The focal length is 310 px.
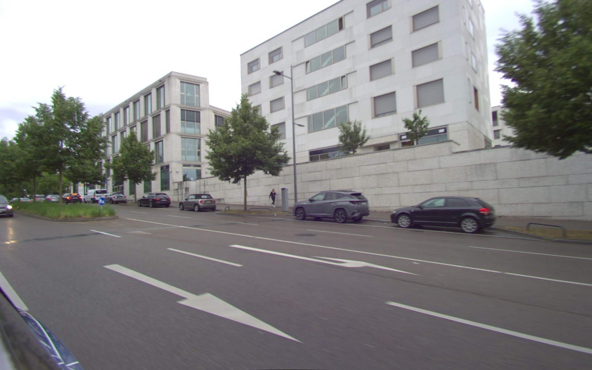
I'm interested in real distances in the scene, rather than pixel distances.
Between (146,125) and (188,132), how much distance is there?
9.26 meters

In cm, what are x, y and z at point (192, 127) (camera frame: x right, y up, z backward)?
(-1684, 934, -5224)

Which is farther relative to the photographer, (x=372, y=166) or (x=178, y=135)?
(x=178, y=135)

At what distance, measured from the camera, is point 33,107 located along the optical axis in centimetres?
2097

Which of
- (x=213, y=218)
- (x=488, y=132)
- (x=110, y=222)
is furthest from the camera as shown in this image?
(x=488, y=132)

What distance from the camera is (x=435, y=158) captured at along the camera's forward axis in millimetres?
19793

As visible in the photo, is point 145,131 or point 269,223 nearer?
point 269,223

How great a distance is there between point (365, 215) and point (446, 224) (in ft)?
13.3

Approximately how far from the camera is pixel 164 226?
556 inches

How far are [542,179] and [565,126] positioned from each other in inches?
222

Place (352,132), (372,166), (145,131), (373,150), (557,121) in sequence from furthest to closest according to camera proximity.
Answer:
(145,131) → (373,150) → (352,132) → (372,166) → (557,121)

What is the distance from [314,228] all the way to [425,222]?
472 cm

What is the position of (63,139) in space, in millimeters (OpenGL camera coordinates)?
(-15154, 2890, -20477)

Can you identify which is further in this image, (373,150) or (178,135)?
(178,135)

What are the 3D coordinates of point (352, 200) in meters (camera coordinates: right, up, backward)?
(3.10, -0.83, -15.51)

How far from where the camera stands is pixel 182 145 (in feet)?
148

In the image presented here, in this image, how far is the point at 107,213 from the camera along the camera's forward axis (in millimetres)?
16932

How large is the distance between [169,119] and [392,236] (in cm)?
3994

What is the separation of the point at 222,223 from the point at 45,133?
1441 centimetres

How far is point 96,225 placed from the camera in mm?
14028

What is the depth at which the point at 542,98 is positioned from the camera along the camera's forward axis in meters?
11.6

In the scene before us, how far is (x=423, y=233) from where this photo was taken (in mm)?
12327

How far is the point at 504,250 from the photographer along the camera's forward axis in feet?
27.6
